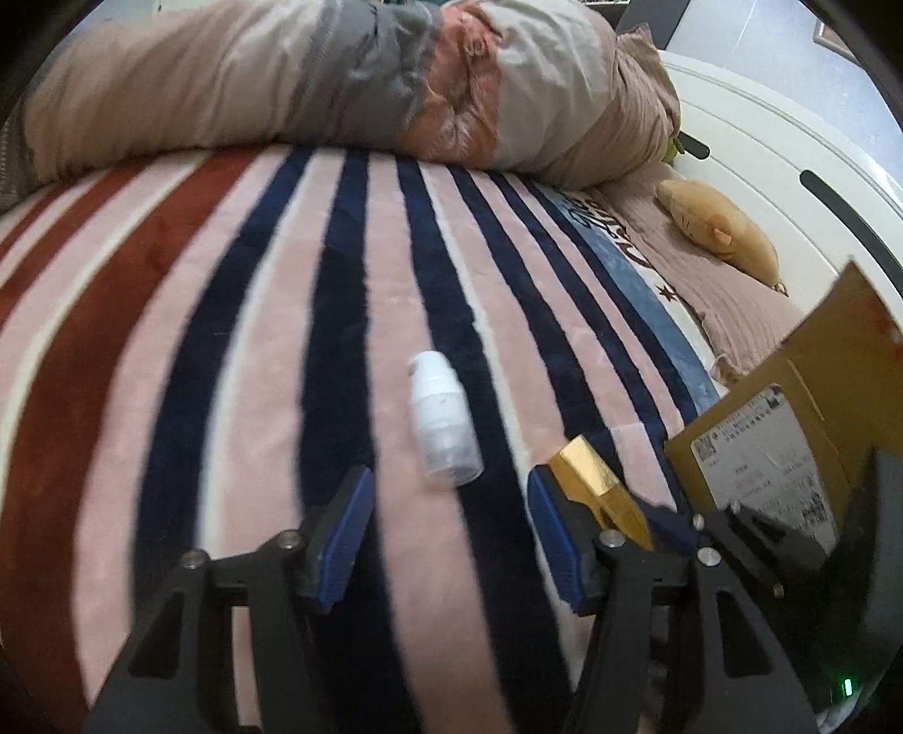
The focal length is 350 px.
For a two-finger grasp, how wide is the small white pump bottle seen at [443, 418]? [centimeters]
2.5 cm
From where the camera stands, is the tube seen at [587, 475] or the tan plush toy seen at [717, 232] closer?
the tube
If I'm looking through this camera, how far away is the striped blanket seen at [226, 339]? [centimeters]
14.7 cm
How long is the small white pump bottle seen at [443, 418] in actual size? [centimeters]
6.3 cm
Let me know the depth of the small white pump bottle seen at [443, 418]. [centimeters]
13.9 cm
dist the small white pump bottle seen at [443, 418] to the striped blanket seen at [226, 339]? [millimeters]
116 mm
